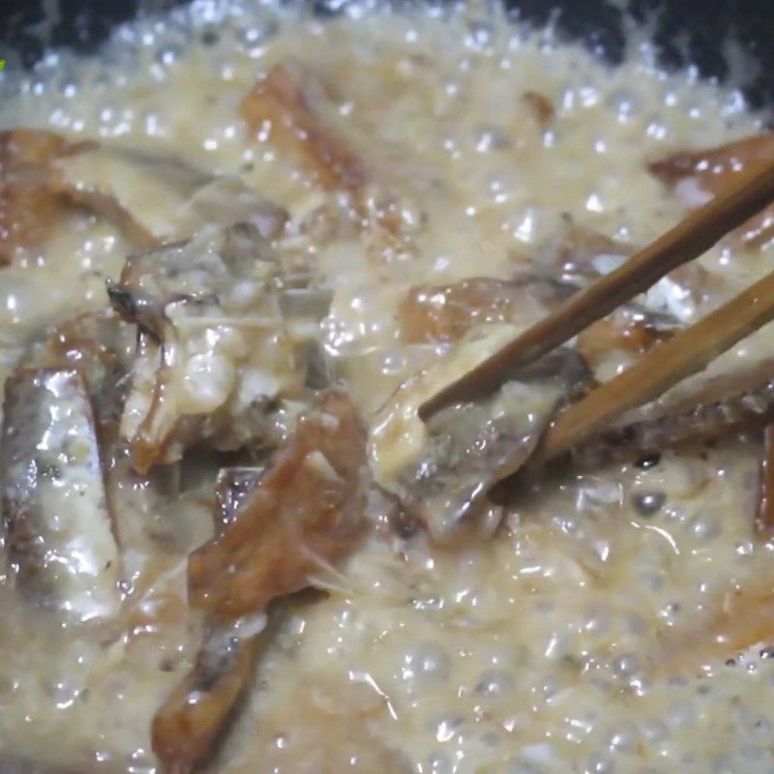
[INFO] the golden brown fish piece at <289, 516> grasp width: 2 cm
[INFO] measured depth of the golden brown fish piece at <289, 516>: 31 cm
